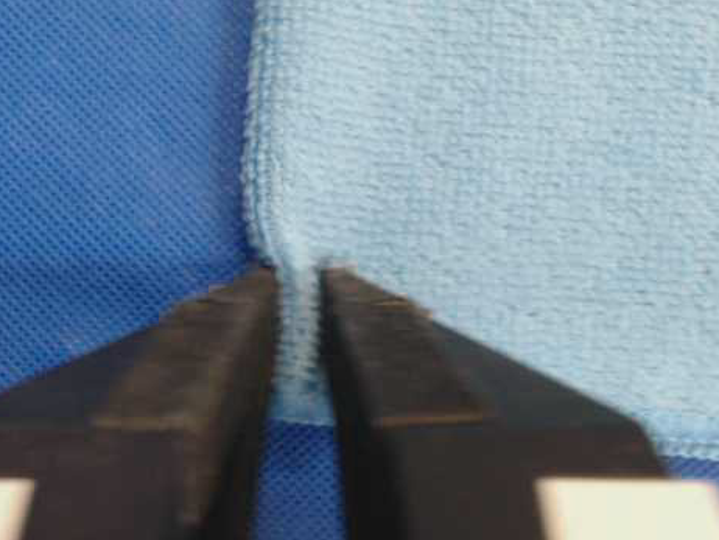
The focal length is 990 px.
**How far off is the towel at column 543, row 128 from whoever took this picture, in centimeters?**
About 16.2 centimeters

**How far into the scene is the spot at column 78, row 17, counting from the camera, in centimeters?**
About 15.4 centimeters

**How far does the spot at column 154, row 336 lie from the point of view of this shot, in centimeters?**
About 12.3 centimeters

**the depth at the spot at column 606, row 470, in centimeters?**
About 9.1 centimeters

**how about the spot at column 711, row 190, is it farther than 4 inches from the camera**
Yes

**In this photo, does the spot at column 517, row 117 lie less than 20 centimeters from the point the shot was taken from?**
Yes

